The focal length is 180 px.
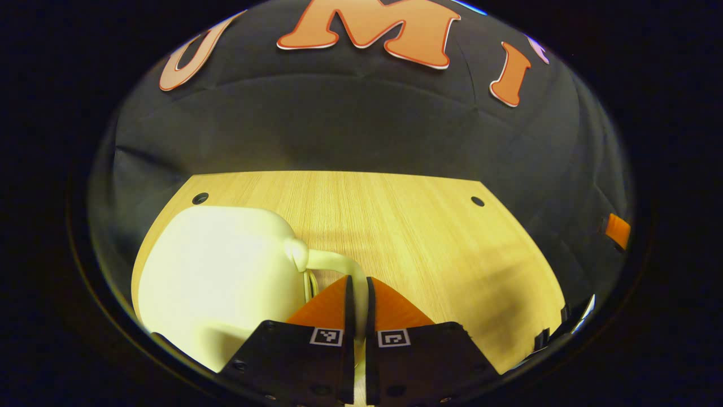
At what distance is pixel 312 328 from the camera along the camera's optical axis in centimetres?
6.4

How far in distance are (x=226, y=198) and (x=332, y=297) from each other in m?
0.487

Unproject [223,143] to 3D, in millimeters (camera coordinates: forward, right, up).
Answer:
(379, -395, 209)

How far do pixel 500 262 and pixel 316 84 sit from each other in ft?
2.154

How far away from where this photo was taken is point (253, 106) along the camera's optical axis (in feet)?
1.027

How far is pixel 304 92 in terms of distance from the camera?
0.312 m

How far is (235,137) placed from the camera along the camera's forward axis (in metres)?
0.373

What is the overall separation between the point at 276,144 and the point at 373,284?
460 mm

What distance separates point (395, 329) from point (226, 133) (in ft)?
1.849

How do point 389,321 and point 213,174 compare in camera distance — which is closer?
point 389,321

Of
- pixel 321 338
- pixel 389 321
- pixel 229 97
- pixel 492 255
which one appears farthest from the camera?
pixel 492 255

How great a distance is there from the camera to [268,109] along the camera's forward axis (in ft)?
1.084

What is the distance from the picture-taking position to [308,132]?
402 millimetres

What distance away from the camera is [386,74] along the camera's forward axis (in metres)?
0.283

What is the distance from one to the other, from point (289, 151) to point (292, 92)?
0.189 m

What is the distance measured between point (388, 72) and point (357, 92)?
89 mm

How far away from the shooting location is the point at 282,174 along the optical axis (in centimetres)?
52.2

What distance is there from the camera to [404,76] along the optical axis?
0.936ft

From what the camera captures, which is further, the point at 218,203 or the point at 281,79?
the point at 218,203

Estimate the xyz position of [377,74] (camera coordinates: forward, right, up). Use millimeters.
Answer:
(282, 35, 319)

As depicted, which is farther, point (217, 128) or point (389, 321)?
point (217, 128)

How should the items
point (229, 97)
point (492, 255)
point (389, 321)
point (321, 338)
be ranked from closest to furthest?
point (321, 338)
point (389, 321)
point (229, 97)
point (492, 255)

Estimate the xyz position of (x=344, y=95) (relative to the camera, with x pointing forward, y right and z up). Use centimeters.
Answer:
(32.6, -3.6, 28.0)
